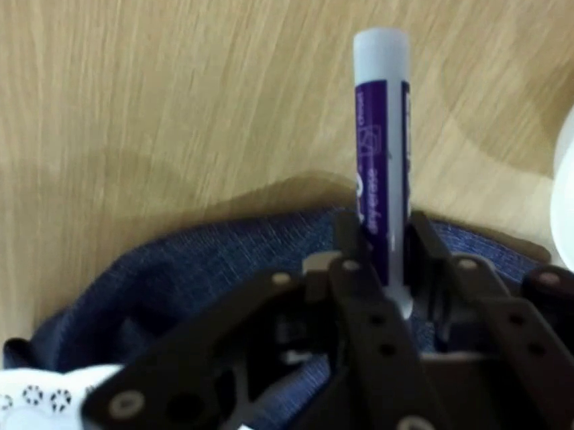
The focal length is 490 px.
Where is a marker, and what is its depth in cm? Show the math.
Position in the image: (382, 57)
Endpoints: (357, 173), (408, 172)
Size in the image = sqrt((408 - 357)**2 + (173 - 172)**2) = 51 px
True size ~ 1.6 cm
Depth = focal length * true size / size in the image = 490 * 1.6 / 51 = 15.4 cm
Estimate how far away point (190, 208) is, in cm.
31.6
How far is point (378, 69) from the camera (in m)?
0.151
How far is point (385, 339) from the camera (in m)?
0.092
